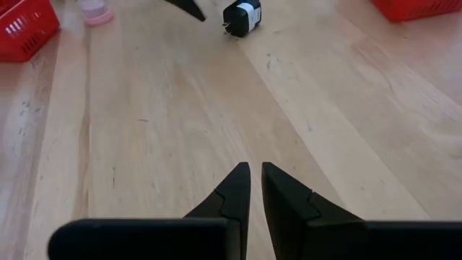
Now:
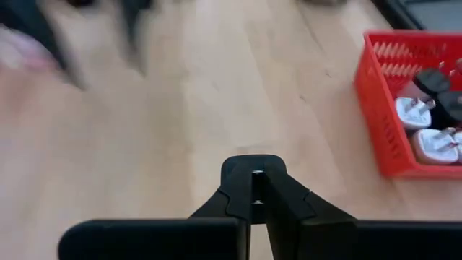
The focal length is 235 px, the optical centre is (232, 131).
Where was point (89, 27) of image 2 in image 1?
out of view
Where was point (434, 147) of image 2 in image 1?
out of view
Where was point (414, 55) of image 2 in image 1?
out of view
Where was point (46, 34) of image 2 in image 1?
moved
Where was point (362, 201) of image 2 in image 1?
[378, 38]
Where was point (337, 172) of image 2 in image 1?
[354, 28]
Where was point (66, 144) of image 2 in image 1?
[139, 57]
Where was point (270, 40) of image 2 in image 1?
out of view
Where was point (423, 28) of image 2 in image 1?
out of view
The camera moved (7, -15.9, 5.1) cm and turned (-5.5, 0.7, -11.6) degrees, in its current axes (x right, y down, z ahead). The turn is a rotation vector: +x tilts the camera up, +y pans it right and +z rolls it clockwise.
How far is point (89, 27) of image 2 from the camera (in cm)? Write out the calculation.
Match in image 1: out of view, so can't triangulate
Depth ≈ 32.5 cm
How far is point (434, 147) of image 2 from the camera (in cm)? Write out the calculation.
Match in image 1: out of view, so can't triangulate
Depth ≈ 19.4 cm
